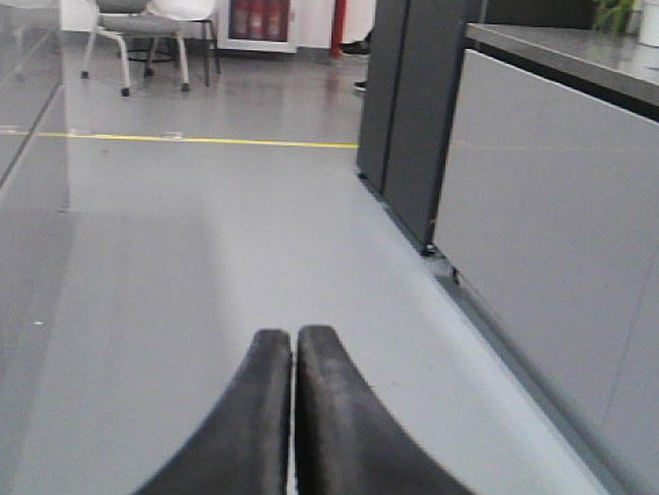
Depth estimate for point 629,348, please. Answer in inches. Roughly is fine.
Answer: ~55 inches
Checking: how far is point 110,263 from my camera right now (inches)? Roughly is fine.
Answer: ~83 inches
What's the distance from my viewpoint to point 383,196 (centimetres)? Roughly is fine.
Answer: ~280 centimetres
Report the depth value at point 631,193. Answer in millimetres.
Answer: ~1373 millimetres
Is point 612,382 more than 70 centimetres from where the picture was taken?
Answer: yes
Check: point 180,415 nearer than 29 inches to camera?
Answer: no
